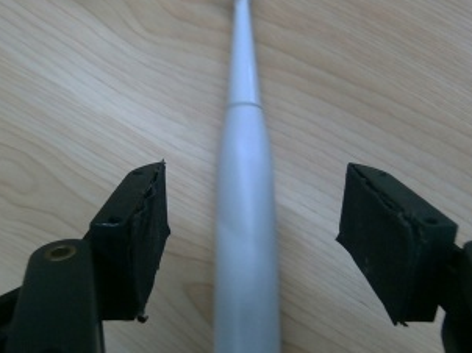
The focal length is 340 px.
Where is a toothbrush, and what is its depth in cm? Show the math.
Pixel: (244, 205)
Endpoints: (219, 165), (271, 165)
Size in the image = 271 - 219 = 52 px
True size ≈ 2.2 cm
Depth = focal length * true size / size in the image = 340 * 2.2 / 52 = 14.4 cm
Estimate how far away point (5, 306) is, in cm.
6.1
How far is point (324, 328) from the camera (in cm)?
14.1
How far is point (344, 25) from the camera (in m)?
0.173
